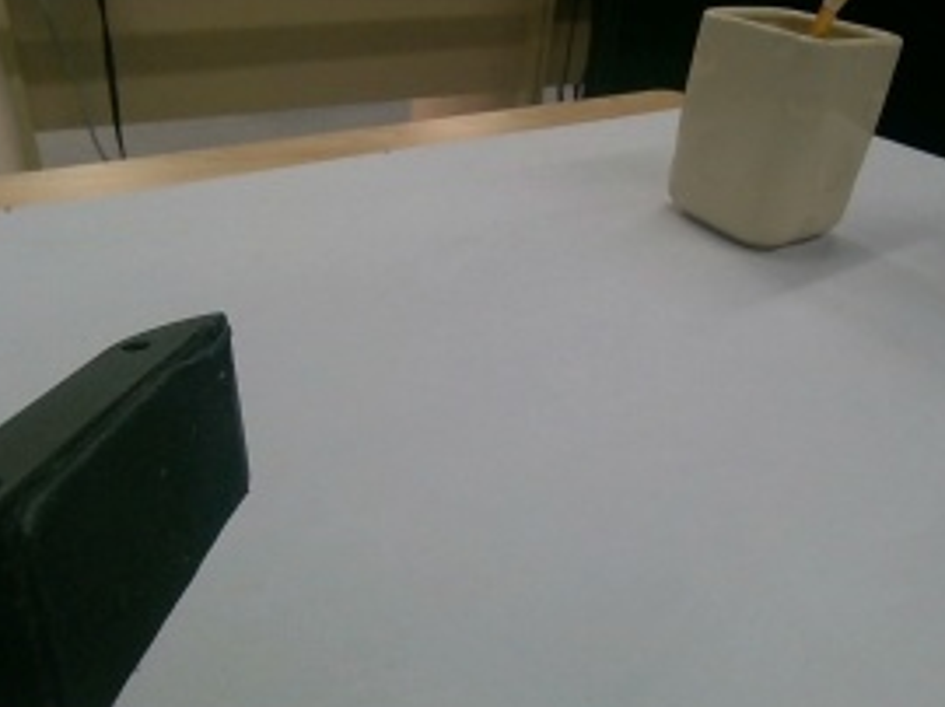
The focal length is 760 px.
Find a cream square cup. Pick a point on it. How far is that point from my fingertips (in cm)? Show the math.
Where the fingertips would meet: at (606, 346), depth ~ 11.2 cm
Cream square cup: at (789, 89), depth ~ 35.9 cm
Forward = object depth - fingertip depth = 35.9 - 11.2 = 24.7 cm
Right of the fingertips ~ 10.8 cm
Down from the fingertips ~ -11.7 cm
Straight-line distance = sqrt(forward**2 + right**2 + down**2) = sqrt(24.7**2 + 10.8**2 + (-11.7)**2) = 29.4 cm
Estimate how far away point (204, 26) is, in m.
1.455
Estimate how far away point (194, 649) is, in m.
0.178
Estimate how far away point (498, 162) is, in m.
0.475
